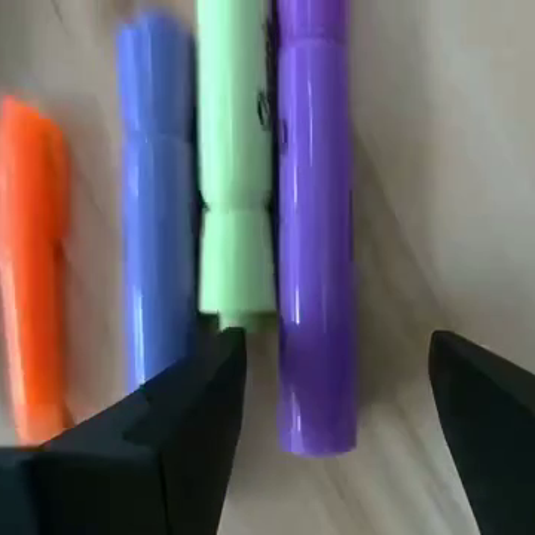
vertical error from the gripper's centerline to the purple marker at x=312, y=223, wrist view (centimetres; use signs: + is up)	+2.9
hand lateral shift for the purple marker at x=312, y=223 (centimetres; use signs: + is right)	-0.8
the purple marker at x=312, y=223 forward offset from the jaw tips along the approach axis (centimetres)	0.7
